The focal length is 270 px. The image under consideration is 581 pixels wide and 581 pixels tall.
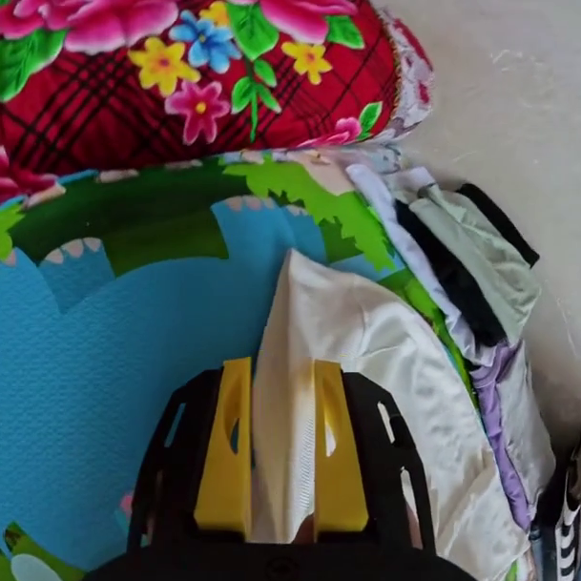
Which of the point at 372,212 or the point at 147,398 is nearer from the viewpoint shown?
the point at 147,398

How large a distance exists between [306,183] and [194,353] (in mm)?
345

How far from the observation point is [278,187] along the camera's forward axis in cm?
41.6

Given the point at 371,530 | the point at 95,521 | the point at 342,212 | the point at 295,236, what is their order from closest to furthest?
1. the point at 371,530
2. the point at 95,521
3. the point at 295,236
4. the point at 342,212

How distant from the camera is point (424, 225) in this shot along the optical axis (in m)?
0.513

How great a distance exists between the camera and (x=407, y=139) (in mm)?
739

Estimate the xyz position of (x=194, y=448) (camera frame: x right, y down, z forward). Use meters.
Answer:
(-0.029, 0.045, 0.065)

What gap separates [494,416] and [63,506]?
0.666 m

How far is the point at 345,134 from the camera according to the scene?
0.500 m

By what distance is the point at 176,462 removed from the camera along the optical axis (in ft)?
0.198

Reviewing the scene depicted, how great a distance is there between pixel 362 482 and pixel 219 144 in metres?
0.407

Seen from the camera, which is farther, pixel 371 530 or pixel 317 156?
pixel 317 156

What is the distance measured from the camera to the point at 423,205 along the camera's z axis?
530mm

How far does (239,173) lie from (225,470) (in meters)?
0.404

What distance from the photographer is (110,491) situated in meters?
0.147

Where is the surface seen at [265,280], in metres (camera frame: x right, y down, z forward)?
(-0.029, -0.012, 0.323)

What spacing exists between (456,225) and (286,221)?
391mm

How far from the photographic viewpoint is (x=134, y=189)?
292mm

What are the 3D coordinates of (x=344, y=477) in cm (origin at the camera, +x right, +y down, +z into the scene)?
(1.5, 4.8, 5.8)

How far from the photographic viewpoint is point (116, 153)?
262 mm

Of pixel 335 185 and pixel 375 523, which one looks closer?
pixel 375 523

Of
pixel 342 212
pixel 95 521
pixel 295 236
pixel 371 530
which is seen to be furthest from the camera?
pixel 342 212

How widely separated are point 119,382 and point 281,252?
0.803 feet
